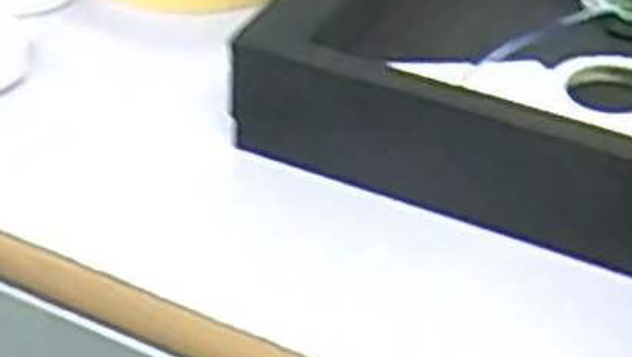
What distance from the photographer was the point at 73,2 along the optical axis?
38.1cm

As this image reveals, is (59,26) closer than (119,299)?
No

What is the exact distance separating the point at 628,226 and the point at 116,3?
0.659ft

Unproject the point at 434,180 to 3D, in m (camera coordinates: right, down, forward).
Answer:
(0.033, 0.001, 0.293)

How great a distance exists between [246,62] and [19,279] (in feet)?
0.281

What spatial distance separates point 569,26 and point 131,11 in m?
0.152

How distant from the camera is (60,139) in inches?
14.18

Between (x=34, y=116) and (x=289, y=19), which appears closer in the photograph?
(x=289, y=19)

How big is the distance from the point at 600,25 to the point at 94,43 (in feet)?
0.573

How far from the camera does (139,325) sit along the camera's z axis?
10.73 inches

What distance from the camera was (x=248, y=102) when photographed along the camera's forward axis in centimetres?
30.6

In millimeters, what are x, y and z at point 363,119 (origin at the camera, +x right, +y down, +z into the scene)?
(13, -16, 293)

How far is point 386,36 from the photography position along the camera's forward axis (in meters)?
0.355

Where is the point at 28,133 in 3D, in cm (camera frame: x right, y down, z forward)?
(-9.5, -1.5, 35.1)

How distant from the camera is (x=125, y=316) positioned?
273 mm

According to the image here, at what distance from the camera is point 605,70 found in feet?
1.053

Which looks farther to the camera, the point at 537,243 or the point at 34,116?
the point at 34,116

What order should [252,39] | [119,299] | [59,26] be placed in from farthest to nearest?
1. [59,26]
2. [252,39]
3. [119,299]

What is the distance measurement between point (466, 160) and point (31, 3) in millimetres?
184

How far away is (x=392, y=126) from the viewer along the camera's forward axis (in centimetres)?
29.0

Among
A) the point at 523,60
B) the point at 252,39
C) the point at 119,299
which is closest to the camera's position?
the point at 119,299

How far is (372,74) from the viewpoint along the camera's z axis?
0.285 metres
